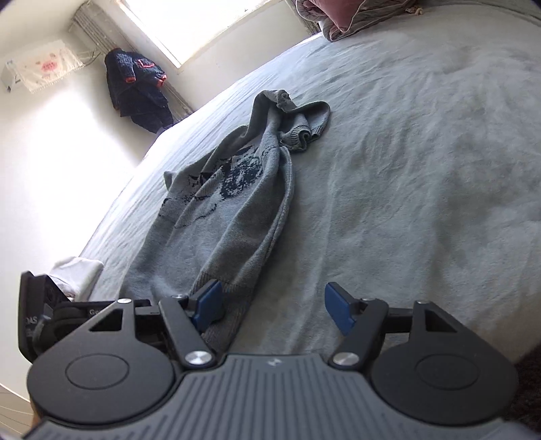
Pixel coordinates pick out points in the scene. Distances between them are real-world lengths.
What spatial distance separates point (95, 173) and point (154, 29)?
1775 millimetres

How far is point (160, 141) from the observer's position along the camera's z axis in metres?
1.636

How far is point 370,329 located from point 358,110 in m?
0.311

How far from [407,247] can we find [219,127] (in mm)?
737

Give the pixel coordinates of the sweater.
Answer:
(233, 210)

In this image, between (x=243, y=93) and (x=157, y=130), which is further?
(x=157, y=130)

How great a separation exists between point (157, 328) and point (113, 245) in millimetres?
736

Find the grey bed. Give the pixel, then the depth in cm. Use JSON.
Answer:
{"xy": [423, 169], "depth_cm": 17.7}

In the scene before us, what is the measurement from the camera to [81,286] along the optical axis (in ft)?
1.699

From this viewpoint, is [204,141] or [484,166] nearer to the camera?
[484,166]

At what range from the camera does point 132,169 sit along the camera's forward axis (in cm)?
222.7

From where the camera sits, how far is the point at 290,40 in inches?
78.62

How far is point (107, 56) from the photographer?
6.115 feet

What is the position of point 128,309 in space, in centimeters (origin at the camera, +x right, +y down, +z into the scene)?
(-5.2, 3.0, 7.6)

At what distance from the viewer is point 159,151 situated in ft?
4.500

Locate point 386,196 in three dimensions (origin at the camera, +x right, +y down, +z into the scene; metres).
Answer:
(0.091, -0.023, 0.186)

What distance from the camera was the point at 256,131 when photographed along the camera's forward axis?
1.438 feet

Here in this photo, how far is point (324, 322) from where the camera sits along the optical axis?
152 millimetres

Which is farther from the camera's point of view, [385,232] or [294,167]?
[294,167]
